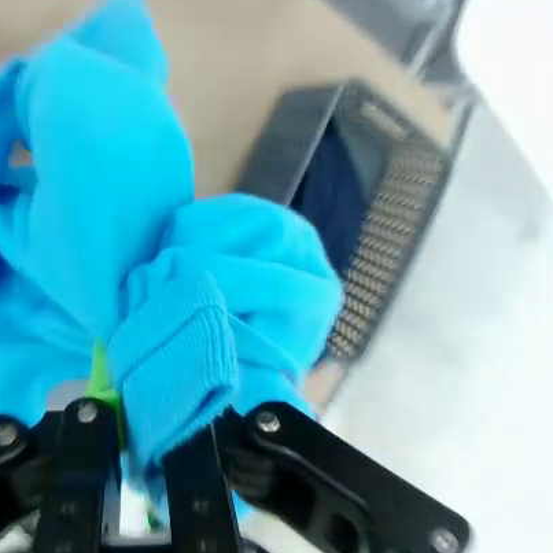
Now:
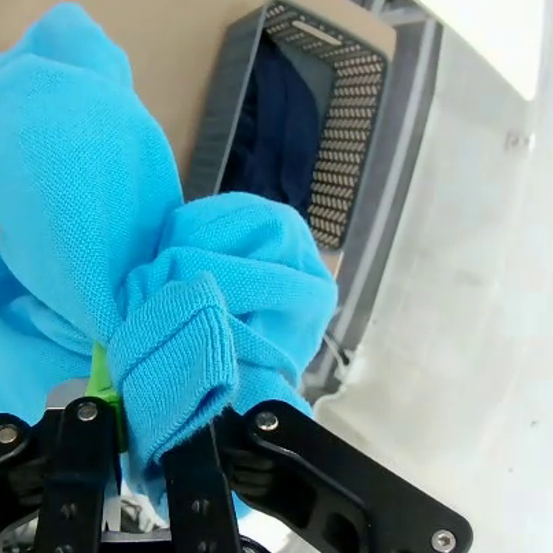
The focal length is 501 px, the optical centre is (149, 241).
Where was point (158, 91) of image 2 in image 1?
[193, 152]
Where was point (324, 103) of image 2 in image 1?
[371, 191]
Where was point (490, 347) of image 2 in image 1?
[464, 436]
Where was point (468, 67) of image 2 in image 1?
[493, 145]
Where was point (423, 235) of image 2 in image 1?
[416, 308]
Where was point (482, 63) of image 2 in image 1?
[508, 144]
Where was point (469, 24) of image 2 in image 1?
[524, 120]
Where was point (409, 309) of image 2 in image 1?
[388, 380]
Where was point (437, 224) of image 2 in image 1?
[432, 300]
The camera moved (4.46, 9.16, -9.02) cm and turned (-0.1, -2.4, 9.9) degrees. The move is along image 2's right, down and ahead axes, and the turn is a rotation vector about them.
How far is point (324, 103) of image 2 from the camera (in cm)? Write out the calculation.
Same point in image 1: (371, 191)
Lens distortion: too large to triangulate
Estimated depth ≈ 74.5 cm
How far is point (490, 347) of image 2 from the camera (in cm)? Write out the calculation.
Same point in image 1: (464, 436)
Lens distortion: too large to triangulate
Estimated depth ≈ 134.6 cm
